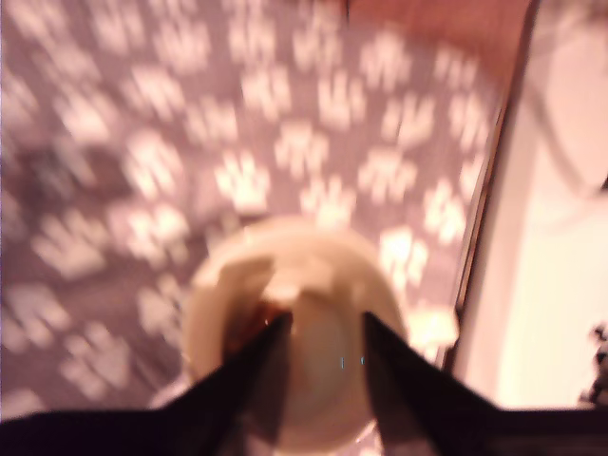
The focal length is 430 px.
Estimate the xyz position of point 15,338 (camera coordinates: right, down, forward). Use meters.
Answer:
(-0.144, 0.053, 0.212)

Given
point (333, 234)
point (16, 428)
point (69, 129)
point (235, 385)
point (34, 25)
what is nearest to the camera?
point (16, 428)

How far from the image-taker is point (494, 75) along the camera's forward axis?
29.4 cm

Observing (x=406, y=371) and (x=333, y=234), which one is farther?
(x=333, y=234)

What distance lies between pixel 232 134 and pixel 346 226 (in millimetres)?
87

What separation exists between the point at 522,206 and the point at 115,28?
273 mm

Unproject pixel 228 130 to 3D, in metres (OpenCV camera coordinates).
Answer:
(-0.047, -0.060, 0.255)

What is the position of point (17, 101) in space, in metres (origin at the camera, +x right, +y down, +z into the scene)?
(-0.169, -0.076, 0.250)

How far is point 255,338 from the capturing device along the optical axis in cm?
11.0

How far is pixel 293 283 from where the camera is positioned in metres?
0.215

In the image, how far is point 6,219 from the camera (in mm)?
228

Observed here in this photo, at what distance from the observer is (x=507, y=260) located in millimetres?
239

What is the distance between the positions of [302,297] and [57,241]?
133mm

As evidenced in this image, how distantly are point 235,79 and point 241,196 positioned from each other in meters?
0.080

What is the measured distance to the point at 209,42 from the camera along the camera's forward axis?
0.277 meters

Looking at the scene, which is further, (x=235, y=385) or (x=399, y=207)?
(x=399, y=207)

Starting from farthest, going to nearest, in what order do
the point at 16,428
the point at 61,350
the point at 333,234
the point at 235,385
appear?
the point at 61,350, the point at 333,234, the point at 235,385, the point at 16,428

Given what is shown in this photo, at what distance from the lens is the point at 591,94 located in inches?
10.97

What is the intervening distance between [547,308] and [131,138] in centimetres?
24.7

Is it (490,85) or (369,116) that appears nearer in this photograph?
(369,116)

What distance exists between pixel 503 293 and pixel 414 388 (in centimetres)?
17.2

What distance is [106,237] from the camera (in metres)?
0.231

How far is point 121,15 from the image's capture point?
0.909 ft
